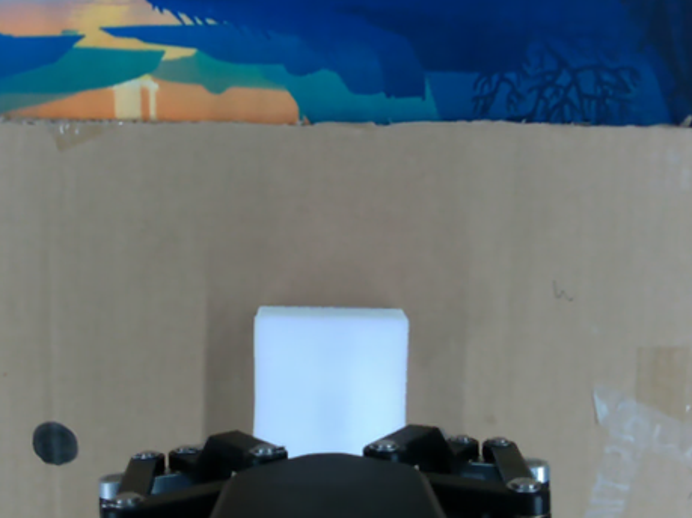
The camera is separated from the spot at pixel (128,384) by 33.6 centimetres.
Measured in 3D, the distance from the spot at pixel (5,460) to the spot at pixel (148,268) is 12.0 centimetres.
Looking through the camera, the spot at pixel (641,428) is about 34.8 centimetres away.
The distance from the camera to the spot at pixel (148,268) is 33.2 centimetres.
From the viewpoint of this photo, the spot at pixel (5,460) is 33.6 centimetres away.
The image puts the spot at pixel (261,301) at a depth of 33.5 centimetres.
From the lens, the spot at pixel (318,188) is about 33.2 centimetres away.
